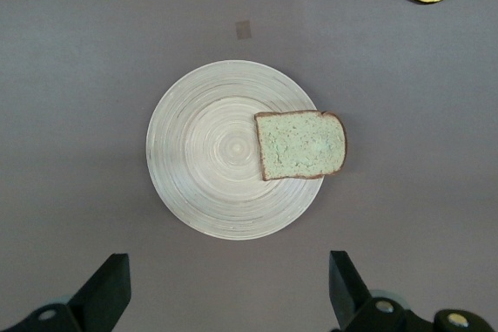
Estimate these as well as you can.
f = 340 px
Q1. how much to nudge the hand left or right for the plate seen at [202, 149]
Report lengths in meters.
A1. 0.078 m left

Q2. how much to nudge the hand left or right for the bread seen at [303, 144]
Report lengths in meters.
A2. 0.091 m right

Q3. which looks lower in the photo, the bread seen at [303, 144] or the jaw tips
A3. the jaw tips

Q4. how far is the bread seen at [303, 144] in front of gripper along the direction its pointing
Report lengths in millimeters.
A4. 378 mm

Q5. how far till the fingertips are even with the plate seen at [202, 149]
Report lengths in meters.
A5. 0.425 m

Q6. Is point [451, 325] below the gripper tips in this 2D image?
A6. yes

